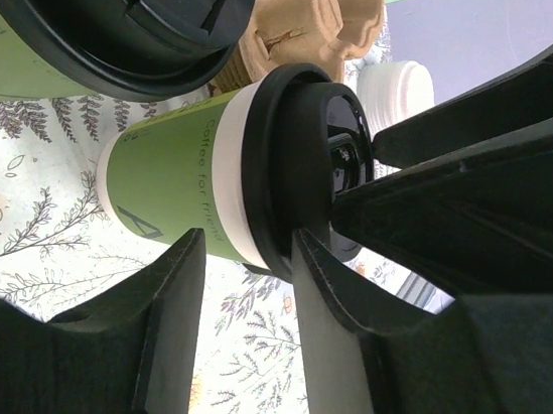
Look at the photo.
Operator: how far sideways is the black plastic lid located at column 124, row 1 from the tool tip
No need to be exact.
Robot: 26 mm left or so.
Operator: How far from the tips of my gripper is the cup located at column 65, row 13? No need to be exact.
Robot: 87 mm away.
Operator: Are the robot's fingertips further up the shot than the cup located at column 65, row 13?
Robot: No.
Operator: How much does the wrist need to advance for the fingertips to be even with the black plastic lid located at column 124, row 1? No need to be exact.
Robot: That'd be 6 mm.
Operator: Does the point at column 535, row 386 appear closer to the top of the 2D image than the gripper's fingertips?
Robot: No.
